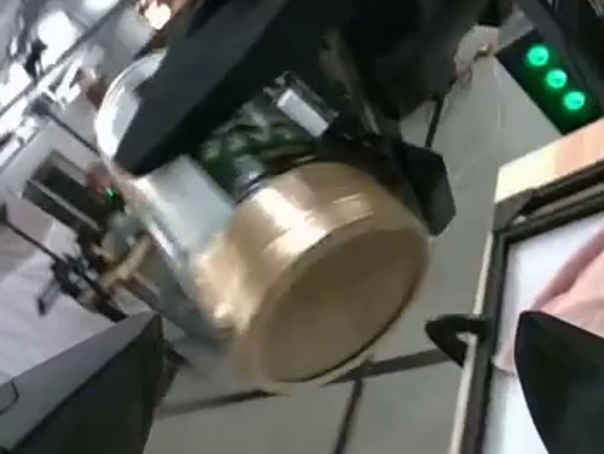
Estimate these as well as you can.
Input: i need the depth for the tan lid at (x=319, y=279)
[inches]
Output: 5.1 inches
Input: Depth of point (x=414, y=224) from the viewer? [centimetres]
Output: 13.5 centimetres
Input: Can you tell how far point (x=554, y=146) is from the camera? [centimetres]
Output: 83.0 centimetres
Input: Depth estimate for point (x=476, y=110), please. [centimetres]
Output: 316.5 centimetres
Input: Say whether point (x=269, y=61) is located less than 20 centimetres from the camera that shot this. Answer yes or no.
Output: Yes
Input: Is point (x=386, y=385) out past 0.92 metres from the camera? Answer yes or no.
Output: Yes
